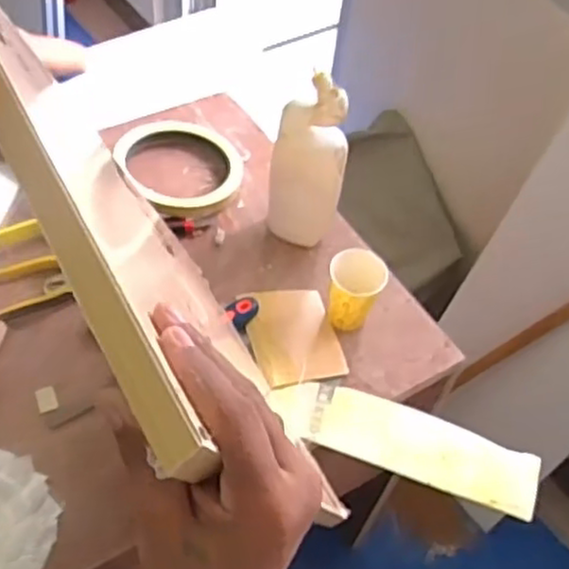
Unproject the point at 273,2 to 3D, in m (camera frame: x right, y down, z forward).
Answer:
(-0.043, -0.941, 2.506)

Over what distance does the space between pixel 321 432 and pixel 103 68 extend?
4.251 feet

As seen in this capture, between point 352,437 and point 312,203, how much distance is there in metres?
0.32

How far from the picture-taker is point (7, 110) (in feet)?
1.09

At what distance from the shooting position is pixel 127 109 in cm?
172.9

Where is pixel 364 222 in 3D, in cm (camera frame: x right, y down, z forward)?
(17.0, -12.9, 159.0)

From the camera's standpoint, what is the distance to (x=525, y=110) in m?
1.51

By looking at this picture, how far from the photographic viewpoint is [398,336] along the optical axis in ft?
3.10

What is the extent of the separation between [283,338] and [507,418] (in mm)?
748

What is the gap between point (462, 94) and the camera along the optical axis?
1590 mm

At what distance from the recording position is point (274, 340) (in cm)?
92.4

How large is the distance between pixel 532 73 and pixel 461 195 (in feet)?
1.01

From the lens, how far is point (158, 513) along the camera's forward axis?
0.960ft

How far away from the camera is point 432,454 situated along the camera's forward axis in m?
0.85

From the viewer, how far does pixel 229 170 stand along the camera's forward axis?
108.7 cm

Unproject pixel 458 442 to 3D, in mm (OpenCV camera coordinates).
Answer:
(208, 193, 860)

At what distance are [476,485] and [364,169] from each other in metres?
0.86
